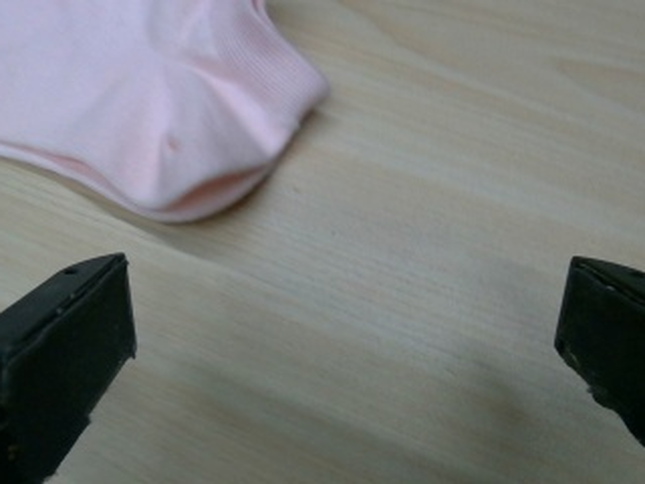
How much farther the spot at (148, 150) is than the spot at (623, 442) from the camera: 30 millimeters.
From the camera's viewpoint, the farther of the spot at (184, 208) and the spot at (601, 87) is the spot at (601, 87).
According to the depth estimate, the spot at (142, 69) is 150 millimeters from the camera.
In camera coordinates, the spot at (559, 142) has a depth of 140 millimeters.
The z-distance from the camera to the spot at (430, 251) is 123 millimeters.
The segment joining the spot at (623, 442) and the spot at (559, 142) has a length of 86 millimeters.
